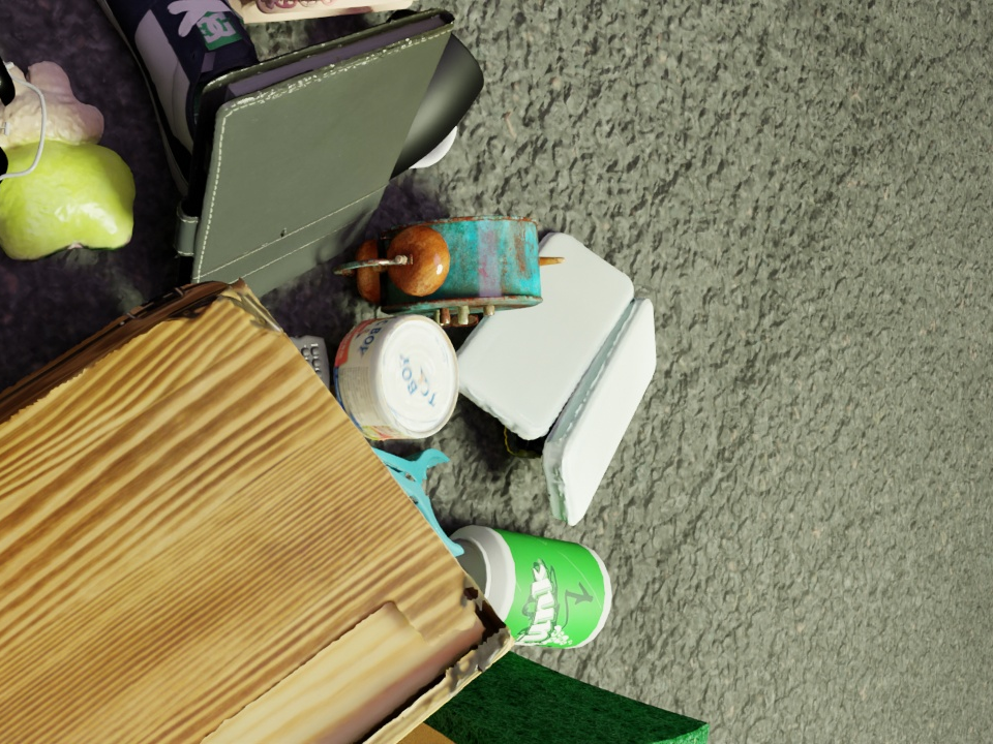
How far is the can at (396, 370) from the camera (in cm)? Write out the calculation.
Edge pixels: (395, 316), (395, 439)
Real size ≈ 8.5 cm
Size in the image = 439 - 316 = 123 px
Focal length ≈ 950 px
Distance = focal length * real size / size in the image = 950 * 8.5 / 123 = 65.7 cm
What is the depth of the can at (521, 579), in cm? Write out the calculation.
Edge pixels: (458, 561), (612, 590)
Real size ≈ 12.5 cm
Size in the image = sqrt((612 - 458)^2 + (590 - 561)^2) = 157 px
Distance = focal length * real size / size in the image = 950 * 12.5 / 157 = 75.6 cm
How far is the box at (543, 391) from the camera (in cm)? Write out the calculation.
Edge pixels: (547, 233), (573, 525)
Real size ≈ 23.9 cm
Size in the image = sqrt((573 - 547)^2 + (525 - 233)^2) = 293 px
Distance = focal length * real size / size in the image = 950 * 23.9 / 293 = 77.5 cm
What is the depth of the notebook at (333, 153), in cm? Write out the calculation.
Edge pixels: (447, 13), (193, 282)
Real size ≈ 22.4 cm
Size in the image = sqrt((447 - 193)^2 + (282 - 13)^2) = 370 px
Distance = focal length * real size / size in the image = 950 * 22.4 / 370 = 57.5 cm
